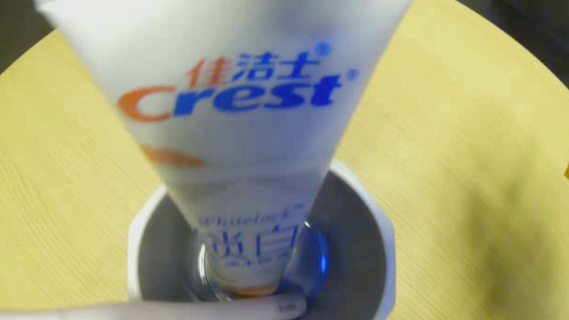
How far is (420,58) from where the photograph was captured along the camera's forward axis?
1.101ft

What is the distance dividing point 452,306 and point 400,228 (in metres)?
0.109

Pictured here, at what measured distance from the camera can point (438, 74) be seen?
328mm

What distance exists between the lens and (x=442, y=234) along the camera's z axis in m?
0.243

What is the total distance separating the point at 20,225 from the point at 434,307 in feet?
1.628

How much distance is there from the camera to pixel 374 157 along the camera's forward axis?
0.880 feet

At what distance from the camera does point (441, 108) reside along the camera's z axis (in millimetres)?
308

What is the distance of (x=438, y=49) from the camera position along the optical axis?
0.345 meters

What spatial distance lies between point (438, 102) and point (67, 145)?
44.2 cm

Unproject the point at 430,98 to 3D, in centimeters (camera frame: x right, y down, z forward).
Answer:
(16.8, -9.1, 31.2)

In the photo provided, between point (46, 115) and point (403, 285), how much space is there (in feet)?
1.583

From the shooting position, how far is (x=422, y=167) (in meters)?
0.269

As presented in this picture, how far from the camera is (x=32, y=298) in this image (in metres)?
0.227

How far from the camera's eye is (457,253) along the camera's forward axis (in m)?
0.239

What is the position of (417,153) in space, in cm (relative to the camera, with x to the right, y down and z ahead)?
(13.3, -1.3, 27.5)

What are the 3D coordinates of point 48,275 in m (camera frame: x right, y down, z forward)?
(-0.284, 0.136, 0.242)

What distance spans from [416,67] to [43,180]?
0.483 meters

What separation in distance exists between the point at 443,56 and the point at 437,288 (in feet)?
1.089
